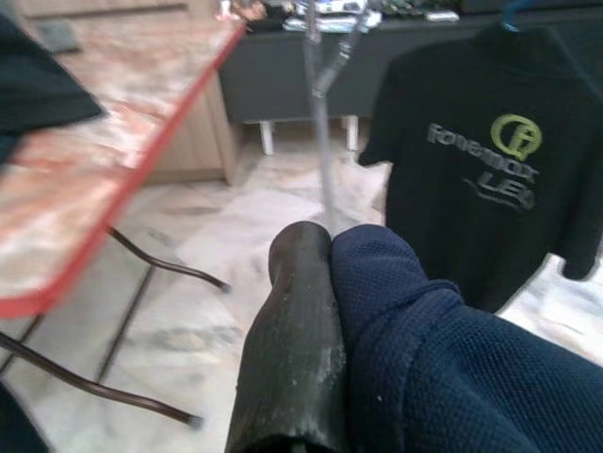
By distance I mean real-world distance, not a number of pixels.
The distance separating the point at 534,388 and the point at 54,152 is roughly 42.0cm.
The distance from the camera to the point at 517,164 is 57.5cm.
Comparing how far the point at 54,152 and the point at 157,380 are from the camera, the farther is the point at 157,380.
From the look of it, the point at 534,388 is 7.0cm from the camera.
The estimated depth of the point at 209,328 from the camera is 103.2cm.
